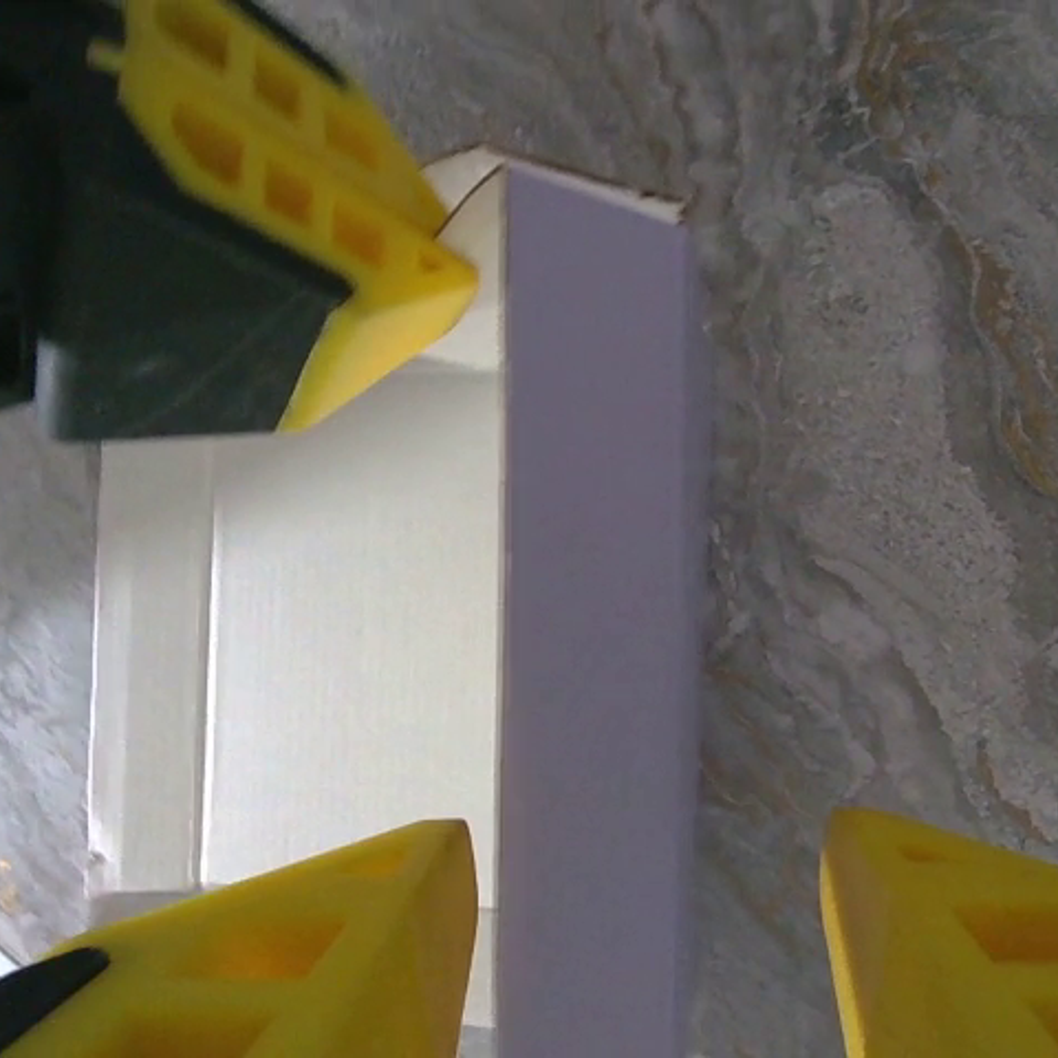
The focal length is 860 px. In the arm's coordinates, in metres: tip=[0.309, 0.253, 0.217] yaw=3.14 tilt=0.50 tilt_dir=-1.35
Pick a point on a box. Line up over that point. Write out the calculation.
Box: at (598, 554)
Going straight down, the gripper lands at: (687, 749)
Error right in the image ≈ -0.013 m
Error up in the image ≈ 0.034 m
Image right, in the arm's axes = (cos(yaw), sin(yaw)) = (cos(3.14), sin(3.14)) = (-1.000, 0.002)
Image up, in the arm's axes = (-sin(yaw), cos(yaw)) = (-0.002, -1.000)
Move = error right × image right + error up × image up = -0.013 × (-1.000, 0.002) + 0.034 × (-0.002, -1.000) = (0.013, -0.034) m
New position = tip + move = (0.309, 0.253) + (0.013, -0.034) = (0.322, 0.219) m
Distance to move = √(0.013² + (-0.034)²) = 0.036 m
Lined up already (within 0.02 m)? 0.036 ≥ 0.02, so no
